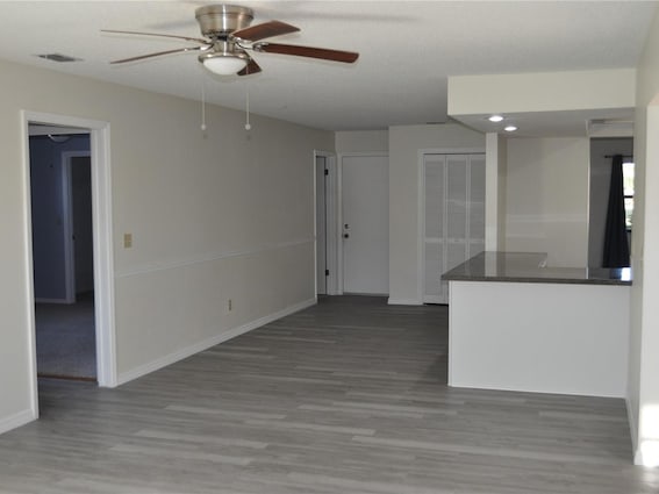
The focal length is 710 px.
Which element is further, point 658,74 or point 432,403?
point 432,403

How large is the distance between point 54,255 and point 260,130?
12.1 feet

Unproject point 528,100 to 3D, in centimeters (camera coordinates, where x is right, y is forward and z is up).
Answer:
(143, 510, 105)

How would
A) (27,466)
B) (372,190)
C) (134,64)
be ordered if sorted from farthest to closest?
1. (372,190)
2. (134,64)
3. (27,466)

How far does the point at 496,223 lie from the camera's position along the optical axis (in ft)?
21.9

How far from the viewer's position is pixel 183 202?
619 centimetres

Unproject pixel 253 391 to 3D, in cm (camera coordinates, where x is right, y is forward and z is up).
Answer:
(-55, 517, -105)

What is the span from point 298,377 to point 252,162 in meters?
2.76

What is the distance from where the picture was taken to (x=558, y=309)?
5010mm

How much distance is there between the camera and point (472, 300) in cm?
520

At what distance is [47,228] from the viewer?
31.2 ft

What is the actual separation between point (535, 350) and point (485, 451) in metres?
1.38

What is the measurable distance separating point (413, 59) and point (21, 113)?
2.47m

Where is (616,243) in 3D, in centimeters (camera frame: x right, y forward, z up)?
(325, 801, 4)

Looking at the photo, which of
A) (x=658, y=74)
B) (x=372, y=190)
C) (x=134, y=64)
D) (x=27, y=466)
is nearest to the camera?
(x=658, y=74)

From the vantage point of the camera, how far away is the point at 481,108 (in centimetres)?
519

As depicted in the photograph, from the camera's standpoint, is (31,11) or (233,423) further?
(233,423)

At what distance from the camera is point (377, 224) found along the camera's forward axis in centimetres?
965

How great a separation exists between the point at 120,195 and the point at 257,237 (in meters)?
2.38

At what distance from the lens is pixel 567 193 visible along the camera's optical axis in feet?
25.9

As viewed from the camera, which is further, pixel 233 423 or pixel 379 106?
pixel 379 106

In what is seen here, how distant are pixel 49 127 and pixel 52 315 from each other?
2.98 m

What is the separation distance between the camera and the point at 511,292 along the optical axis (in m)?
5.11
